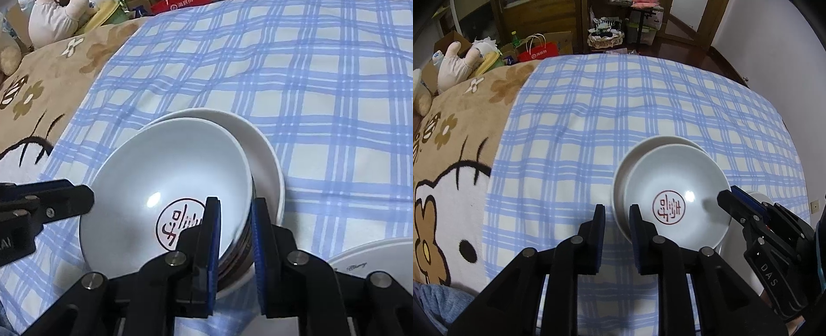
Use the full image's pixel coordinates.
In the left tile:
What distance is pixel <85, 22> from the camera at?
78.4 centimetres or so.
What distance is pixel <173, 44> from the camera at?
38.0 centimetres or so.
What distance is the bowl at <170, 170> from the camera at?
19.4 centimetres or so.
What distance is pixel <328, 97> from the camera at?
21.9 centimetres or so.
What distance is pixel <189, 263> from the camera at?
8.0 centimetres or so.
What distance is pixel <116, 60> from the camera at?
40.7 centimetres or so.
